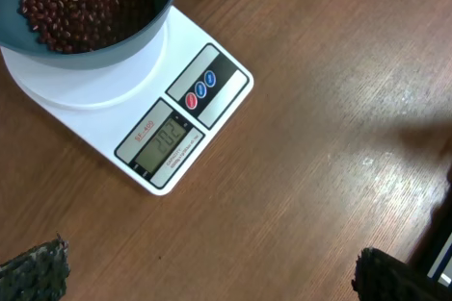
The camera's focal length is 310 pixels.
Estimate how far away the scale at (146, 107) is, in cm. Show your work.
True size ~ 15.1 cm
Opposite edges: (75, 133), (175, 8)
Apparent size = sqrt((175 - 75)**2 + (133 - 8)**2) = 160 px
Depth = focal length * true size / apparent size = 310 * 15.1 / 160 = 29.3 cm
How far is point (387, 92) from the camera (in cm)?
35.3
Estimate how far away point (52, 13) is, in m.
0.263
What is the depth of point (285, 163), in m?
0.326
